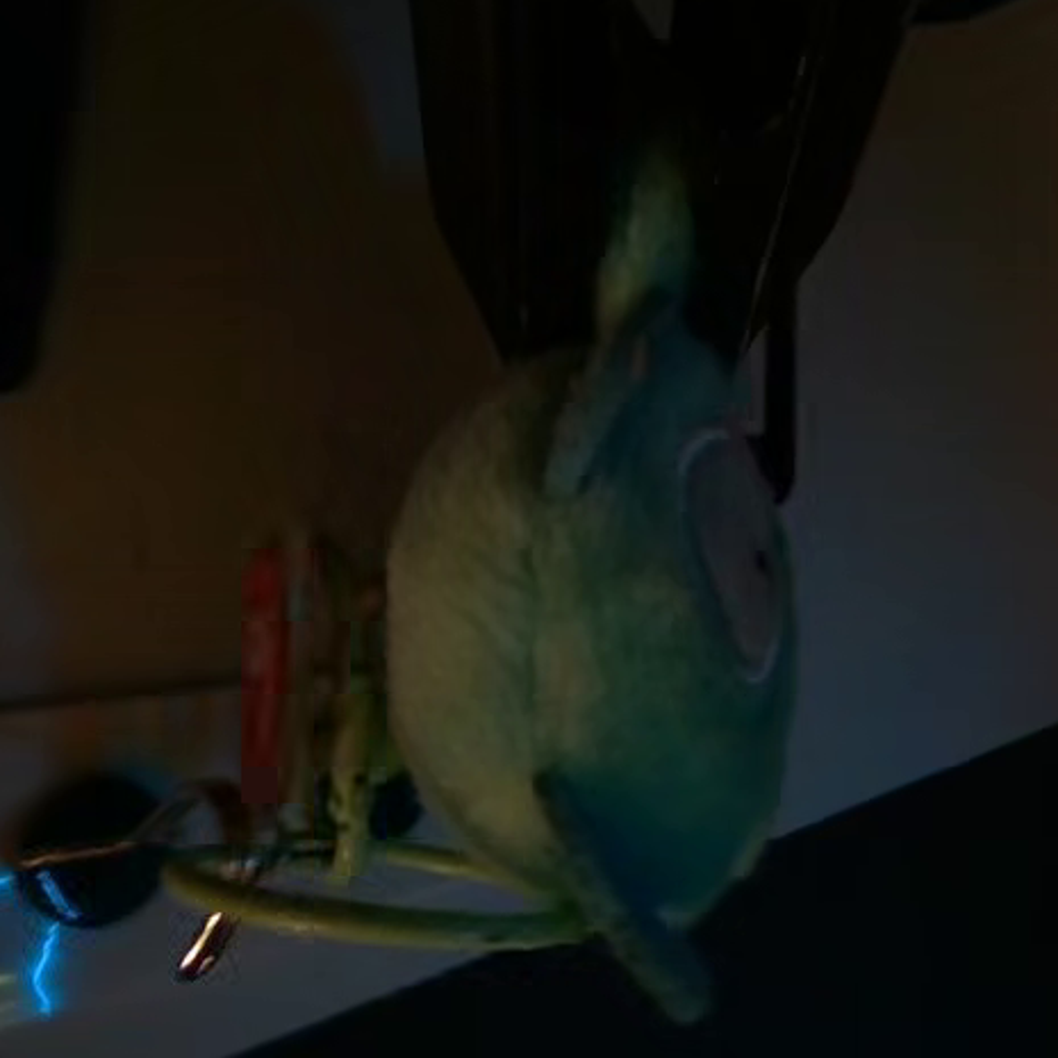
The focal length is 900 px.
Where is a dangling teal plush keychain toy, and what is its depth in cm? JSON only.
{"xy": [590, 620], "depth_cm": 6.4}
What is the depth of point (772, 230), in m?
0.075
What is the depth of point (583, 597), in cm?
6.3
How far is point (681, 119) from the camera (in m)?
0.069
